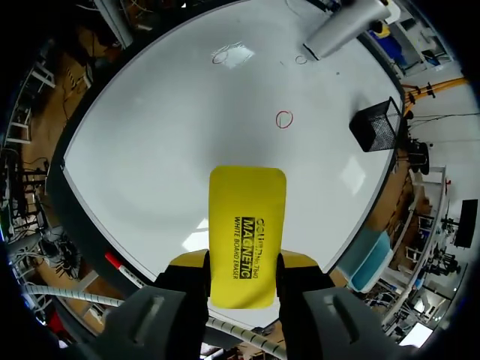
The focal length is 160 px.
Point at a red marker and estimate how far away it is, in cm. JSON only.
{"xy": [137, 281], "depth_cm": 20.0}
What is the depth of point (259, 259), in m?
0.089
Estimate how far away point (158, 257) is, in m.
0.209
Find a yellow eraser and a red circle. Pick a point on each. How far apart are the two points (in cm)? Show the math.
Yellow eraser: pixel (247, 195), depth ≈ 9.1 cm
Red circle: pixel (283, 112), depth ≈ 22.8 cm
Offset in the image plane ≈ 13.5 cm
Depth offset = 22.8 − 9.1 = 13.7 cm
Total distance = √(offset in the image plane² + depth offset²) = √(13.5² + 13.7²) = 19.2 cm
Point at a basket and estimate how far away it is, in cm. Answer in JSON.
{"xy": [370, 125], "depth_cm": 24.1}
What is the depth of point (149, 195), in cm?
20.5
